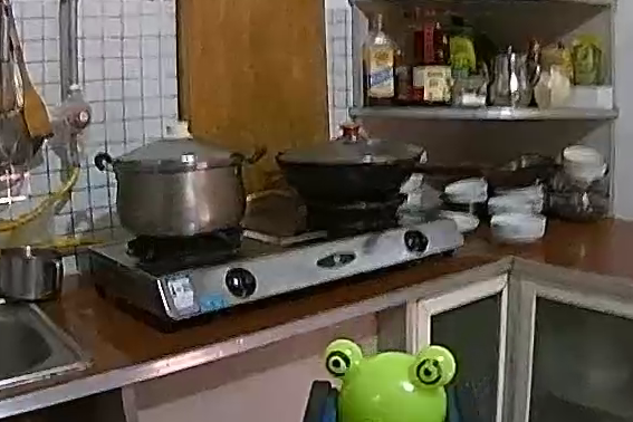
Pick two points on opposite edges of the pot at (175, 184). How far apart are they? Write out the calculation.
Physical span: about 27.8 cm
Edges: (116, 209), (256, 156)
Span in pixels = sqrt((256 - 116)^2 + (209 - 156)^2) = 150 px
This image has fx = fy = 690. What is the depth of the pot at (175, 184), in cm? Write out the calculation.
Distance from the camera = focal length * physical span / span in pixels = 690 * 27.8 / 150 = 127.9 cm
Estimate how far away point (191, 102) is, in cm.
154.4
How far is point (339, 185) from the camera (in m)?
1.433
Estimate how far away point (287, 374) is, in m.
1.207
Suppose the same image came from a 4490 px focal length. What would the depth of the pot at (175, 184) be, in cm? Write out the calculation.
Distance from the camera = focal length * physical span / span in pixels = 4490 * 27.8 / 150 = 832.1 cm
